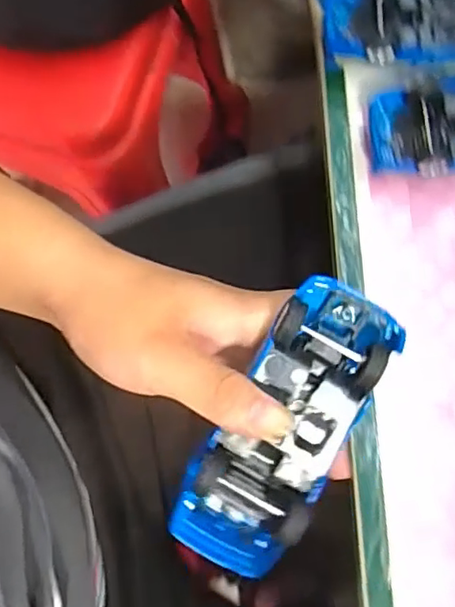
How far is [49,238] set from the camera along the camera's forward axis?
28.2cm

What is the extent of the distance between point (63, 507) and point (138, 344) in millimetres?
182

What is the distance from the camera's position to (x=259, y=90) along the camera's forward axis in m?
1.16

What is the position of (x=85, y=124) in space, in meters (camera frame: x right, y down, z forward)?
(-0.142, -0.181, 0.579)

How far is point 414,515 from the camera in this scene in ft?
1.07

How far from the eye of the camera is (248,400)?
0.24 m

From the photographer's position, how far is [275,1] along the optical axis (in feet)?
3.40

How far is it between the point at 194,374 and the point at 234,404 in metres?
0.02

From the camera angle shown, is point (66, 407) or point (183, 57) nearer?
point (66, 407)

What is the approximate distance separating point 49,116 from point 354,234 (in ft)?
1.24

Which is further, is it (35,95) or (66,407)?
(35,95)

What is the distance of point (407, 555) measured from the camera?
0.32m

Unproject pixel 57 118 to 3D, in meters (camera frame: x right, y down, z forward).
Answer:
(-0.170, -0.186, 0.578)

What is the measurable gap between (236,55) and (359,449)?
1013 mm

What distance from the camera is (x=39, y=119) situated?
582mm

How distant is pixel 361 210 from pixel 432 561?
199 mm

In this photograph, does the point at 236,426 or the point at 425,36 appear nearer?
the point at 236,426

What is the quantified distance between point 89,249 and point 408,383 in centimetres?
19.1

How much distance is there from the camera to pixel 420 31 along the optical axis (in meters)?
0.32

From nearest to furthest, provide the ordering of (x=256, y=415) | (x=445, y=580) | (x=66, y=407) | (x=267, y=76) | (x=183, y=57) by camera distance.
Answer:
1. (x=256, y=415)
2. (x=445, y=580)
3. (x=66, y=407)
4. (x=183, y=57)
5. (x=267, y=76)

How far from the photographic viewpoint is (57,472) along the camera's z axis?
0.39 m

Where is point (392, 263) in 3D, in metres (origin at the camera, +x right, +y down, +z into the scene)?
(0.098, -0.024, 0.337)

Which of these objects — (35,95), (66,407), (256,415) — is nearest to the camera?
(256,415)
